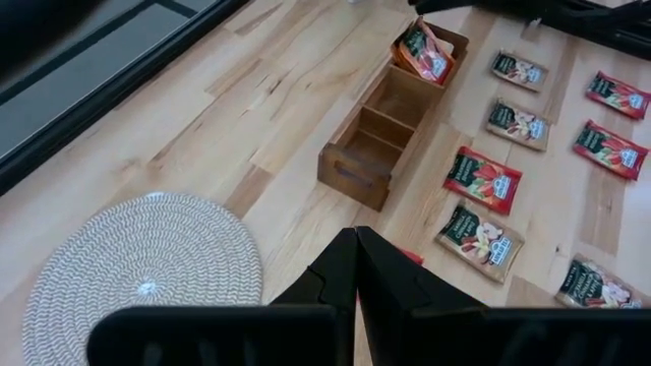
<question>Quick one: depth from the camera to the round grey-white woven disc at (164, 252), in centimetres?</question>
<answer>It's about 30.9 centimetres away.</answer>
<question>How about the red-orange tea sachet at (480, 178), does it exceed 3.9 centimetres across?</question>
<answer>yes</answer>
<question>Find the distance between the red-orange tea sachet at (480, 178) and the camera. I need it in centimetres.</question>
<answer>The red-orange tea sachet at (480, 178) sits about 37.3 centimetres away.</answer>
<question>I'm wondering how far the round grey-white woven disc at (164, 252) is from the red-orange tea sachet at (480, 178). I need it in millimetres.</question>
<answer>Estimated: 341 millimetres.</answer>
